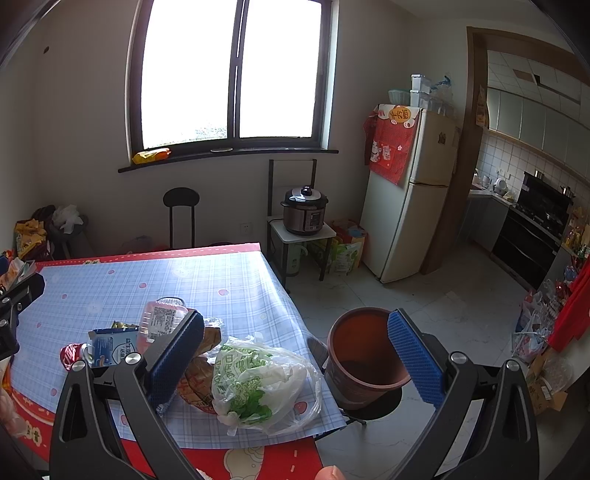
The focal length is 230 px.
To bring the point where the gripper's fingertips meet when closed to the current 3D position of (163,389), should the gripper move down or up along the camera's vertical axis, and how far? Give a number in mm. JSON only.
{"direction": "down", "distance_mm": 19}

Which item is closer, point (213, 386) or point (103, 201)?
point (213, 386)

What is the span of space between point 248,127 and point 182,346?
1.651m

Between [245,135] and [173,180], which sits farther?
[245,135]

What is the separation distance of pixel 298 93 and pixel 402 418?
2209mm

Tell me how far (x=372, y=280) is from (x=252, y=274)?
1382mm

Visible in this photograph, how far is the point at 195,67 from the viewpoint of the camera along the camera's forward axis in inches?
41.27

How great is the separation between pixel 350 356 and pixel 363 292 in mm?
1070

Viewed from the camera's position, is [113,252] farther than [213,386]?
Yes

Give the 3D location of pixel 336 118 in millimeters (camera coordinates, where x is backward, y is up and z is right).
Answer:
(-1494, 950, 320)

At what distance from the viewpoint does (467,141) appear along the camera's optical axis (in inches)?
47.85

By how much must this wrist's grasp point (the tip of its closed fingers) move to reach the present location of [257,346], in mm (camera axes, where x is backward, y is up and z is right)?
(-242, -142, -64)

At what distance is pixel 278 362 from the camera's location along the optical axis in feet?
1.155

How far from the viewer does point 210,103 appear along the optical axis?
1.244 metres

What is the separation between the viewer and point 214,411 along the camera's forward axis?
0.975ft

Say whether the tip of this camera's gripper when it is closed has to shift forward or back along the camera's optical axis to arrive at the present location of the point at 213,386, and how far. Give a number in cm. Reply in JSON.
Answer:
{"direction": "forward", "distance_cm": 17.1}

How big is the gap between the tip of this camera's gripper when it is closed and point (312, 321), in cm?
137.2

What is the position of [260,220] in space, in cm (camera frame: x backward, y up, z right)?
(-172.3, 18.9, -25.4)

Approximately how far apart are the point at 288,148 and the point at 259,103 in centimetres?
41.5

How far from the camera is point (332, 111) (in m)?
1.456

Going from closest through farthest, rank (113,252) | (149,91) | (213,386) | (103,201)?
(213,386)
(149,91)
(103,201)
(113,252)

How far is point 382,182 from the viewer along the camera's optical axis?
5.108ft

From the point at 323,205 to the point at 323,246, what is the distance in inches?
15.94

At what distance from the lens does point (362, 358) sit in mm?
659

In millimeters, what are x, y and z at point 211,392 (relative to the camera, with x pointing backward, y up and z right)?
(-312, -252, -141)

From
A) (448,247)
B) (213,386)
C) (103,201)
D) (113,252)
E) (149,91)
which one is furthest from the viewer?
(448,247)

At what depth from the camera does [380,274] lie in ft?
5.675
